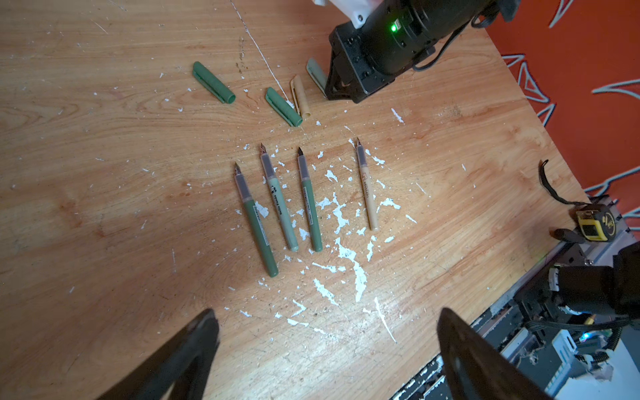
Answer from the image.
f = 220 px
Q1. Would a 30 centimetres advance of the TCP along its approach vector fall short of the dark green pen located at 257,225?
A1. nope

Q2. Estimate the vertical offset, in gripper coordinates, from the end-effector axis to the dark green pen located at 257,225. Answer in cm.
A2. 4.9 centimetres down

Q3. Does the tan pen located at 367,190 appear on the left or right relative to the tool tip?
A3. right

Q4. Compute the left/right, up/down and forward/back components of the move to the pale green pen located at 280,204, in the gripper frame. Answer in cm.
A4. 4.8 centimetres left, then 3.7 centimetres down, then 16.0 centimetres forward

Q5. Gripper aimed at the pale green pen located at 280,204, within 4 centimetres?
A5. nope

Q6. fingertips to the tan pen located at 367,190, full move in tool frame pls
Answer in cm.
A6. 5.7 centimetres right, then 4.2 centimetres down, then 20.2 centimetres forward

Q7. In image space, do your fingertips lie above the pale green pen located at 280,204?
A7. nope

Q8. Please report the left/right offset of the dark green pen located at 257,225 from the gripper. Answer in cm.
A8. 7.1 centimetres left

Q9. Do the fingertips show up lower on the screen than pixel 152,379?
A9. nope

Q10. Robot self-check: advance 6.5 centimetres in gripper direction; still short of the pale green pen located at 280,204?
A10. yep

